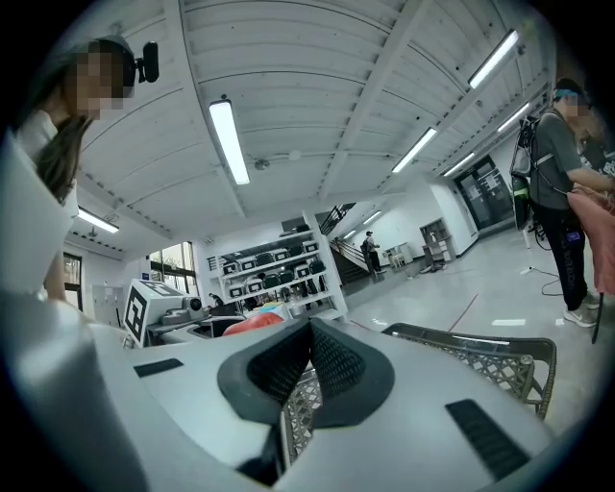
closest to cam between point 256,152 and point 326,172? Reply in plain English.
Point 256,152 is in front.
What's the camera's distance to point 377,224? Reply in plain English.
The depth is 6.0 metres.
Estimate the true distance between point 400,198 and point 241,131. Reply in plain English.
It's about 5.4 metres.
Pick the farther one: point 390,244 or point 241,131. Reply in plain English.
The more distant is point 390,244.
